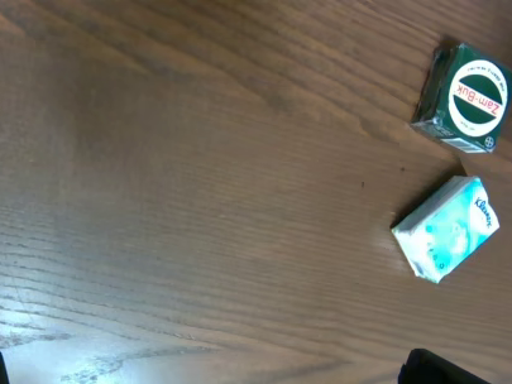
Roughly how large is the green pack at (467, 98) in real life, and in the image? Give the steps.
Real span ≈ 6.6 cm
Edge pixels: (427, 83), (506, 113)
Apparent span = √((506 − 427)² + (113 − 83)²) = 85 px
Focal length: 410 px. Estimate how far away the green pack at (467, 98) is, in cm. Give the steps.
Depth = focal length × real span / apparent span = 410 × 6.6 / 85 = 31.8 cm
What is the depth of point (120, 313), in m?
0.28
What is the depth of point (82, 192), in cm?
26.7
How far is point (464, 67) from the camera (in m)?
0.30
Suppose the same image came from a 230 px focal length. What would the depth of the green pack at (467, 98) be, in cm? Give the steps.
Depth = focal length × real span / apparent span = 230 × 6.6 / 85 = 17.9 cm
